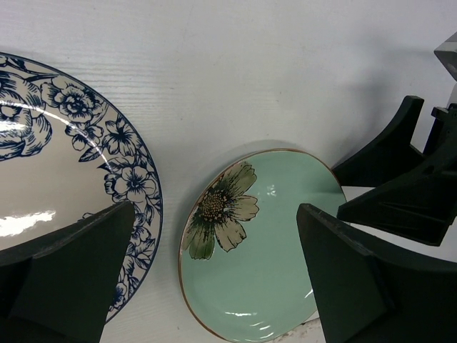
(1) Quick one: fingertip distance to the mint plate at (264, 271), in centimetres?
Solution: 17.2 centimeters
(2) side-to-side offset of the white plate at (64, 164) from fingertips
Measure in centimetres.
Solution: left by 11.3 centimeters
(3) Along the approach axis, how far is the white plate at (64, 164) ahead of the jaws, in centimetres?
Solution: 5.3 centimeters
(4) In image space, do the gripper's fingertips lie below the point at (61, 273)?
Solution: no
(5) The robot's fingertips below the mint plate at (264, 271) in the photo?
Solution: no
